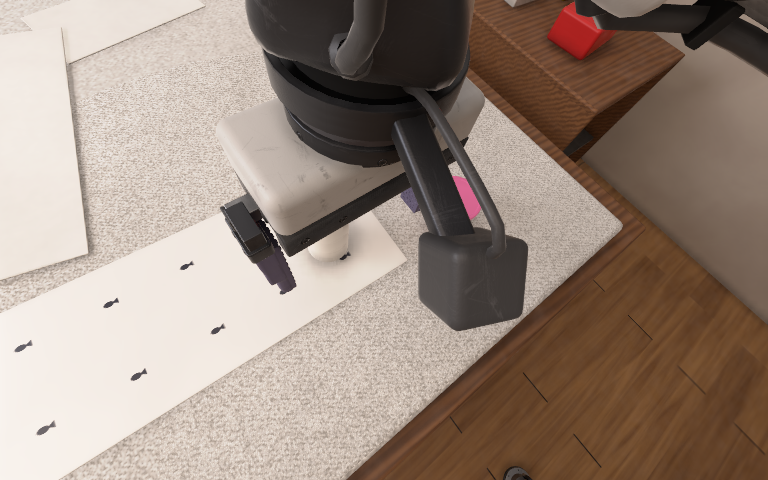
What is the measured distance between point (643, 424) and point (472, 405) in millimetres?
670

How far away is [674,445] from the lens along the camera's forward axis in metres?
1.197

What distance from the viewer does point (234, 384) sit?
0.470 metres

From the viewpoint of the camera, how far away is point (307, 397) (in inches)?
18.65

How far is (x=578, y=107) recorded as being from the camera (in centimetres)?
88.2

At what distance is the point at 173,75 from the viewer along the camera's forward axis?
0.709 metres

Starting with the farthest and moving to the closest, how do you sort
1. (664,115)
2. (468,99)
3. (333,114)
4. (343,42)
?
1. (664,115)
2. (468,99)
3. (333,114)
4. (343,42)

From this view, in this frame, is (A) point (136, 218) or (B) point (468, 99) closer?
(B) point (468, 99)

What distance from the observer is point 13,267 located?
499 mm

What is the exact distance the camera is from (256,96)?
71.1 cm

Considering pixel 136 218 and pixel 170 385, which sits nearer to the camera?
pixel 170 385

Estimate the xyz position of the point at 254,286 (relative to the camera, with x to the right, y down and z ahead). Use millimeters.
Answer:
(-215, 77, 531)

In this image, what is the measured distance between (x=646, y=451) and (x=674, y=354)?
42.9 cm

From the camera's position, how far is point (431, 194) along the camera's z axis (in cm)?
9.4

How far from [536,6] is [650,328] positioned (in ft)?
4.479

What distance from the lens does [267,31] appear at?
0.079 meters

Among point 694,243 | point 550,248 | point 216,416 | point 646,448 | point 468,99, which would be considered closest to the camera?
point 468,99

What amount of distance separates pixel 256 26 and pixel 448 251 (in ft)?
0.243

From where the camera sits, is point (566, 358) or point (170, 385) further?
point (566, 358)

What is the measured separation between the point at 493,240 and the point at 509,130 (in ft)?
2.548

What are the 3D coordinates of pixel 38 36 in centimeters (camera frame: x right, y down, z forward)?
(-76.2, -44.9, 70.4)

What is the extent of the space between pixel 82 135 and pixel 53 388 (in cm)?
46.2

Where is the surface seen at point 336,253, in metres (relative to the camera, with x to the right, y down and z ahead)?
(-0.079, 0.023, 0.534)
